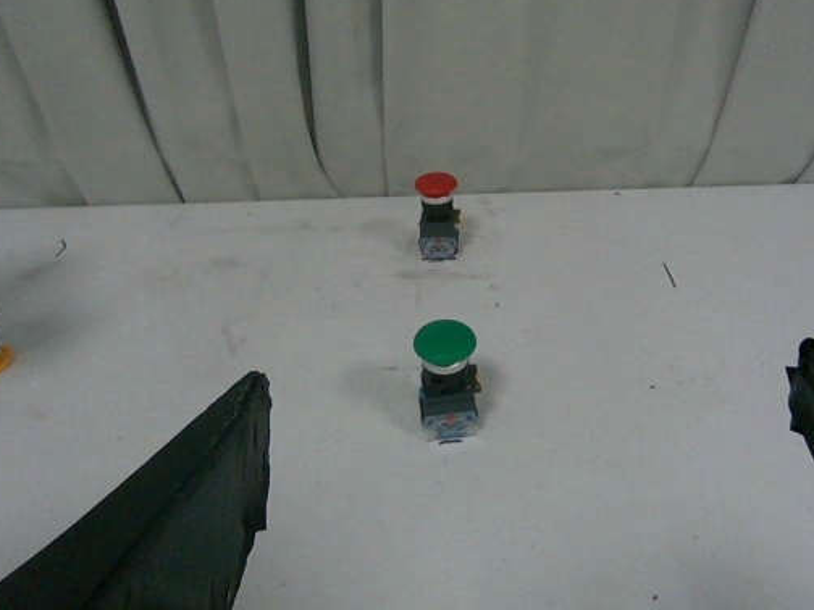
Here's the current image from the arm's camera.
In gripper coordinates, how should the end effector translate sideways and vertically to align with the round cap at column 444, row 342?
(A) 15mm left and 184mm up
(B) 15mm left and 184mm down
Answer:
B
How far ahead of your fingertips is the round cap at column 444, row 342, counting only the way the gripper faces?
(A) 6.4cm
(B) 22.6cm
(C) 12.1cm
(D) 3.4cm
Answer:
B
